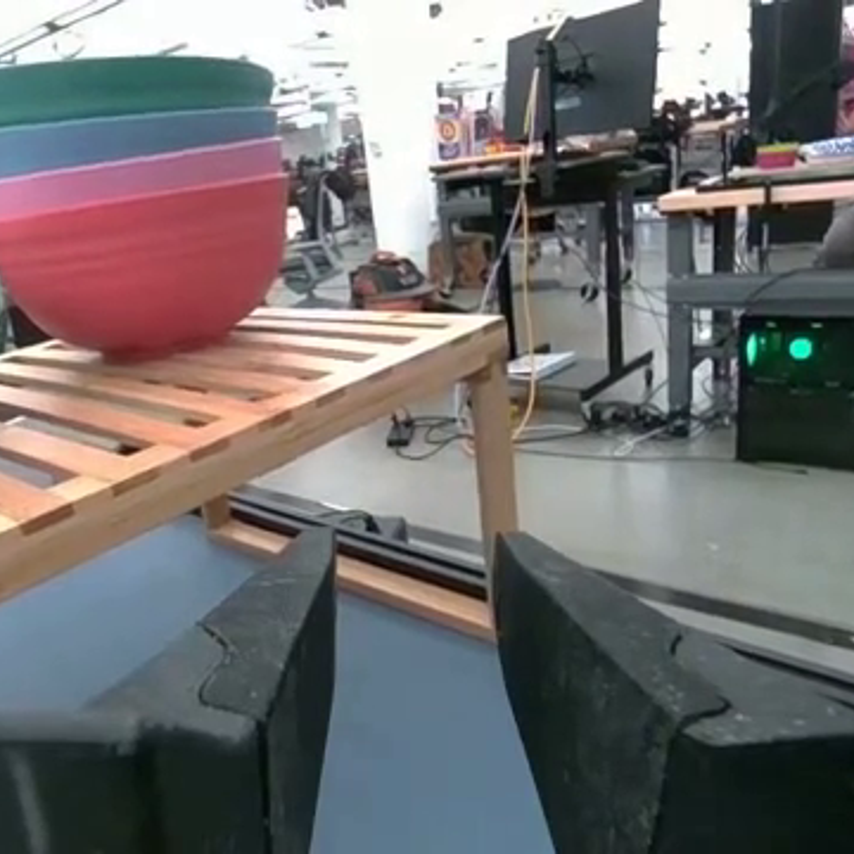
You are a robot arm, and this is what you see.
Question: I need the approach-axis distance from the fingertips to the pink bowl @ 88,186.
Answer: 207mm

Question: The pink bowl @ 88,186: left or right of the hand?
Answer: left

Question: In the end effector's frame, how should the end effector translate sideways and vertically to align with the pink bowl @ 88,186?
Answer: 110mm to the left and 43mm up

